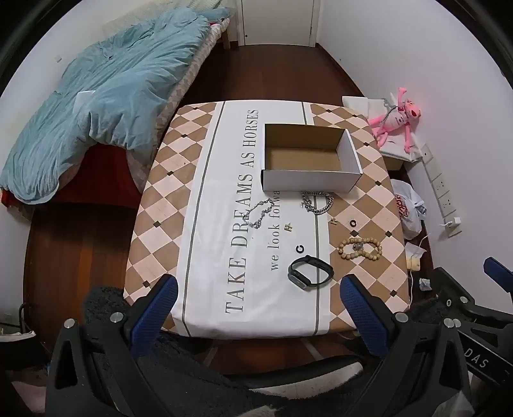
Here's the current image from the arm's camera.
If a cloth were dragged sideways across the view toward the left, which would be the final one it met, the black wristband located at <296, 277> or the pink plush toy located at <401, 114>?
1. the pink plush toy 2. the black wristband
2
If the black wristband located at <296, 277> and the pink plush toy located at <401, 114> got mixed up and traded places, where would the pink plush toy located at <401, 114> sit relative to the black wristband located at <296, 277> afterward, left or right?
1. right 2. left
2
